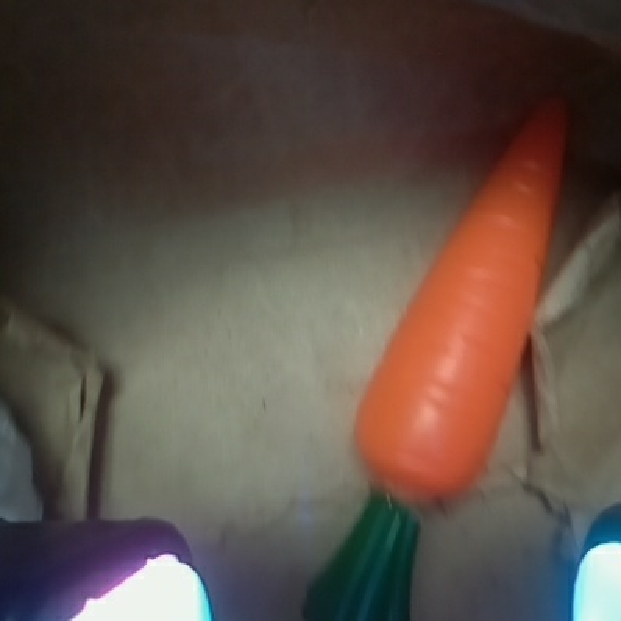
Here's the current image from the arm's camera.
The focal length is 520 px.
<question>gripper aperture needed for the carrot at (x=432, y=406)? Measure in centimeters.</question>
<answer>Probably around 2.4 centimeters.</answer>
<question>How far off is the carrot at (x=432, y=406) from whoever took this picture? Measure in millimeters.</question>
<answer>It's roughly 100 millimeters from the lens.</answer>
